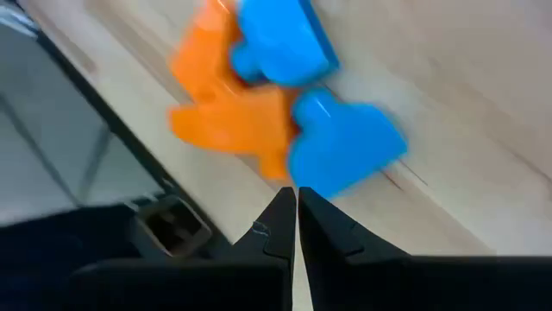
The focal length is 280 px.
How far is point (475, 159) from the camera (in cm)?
15.2
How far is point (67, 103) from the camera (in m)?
0.326
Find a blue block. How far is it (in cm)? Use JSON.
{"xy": [349, 142], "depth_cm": 15.2}
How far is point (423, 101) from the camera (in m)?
0.159
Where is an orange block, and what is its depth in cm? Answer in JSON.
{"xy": [236, 122], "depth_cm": 18.3}
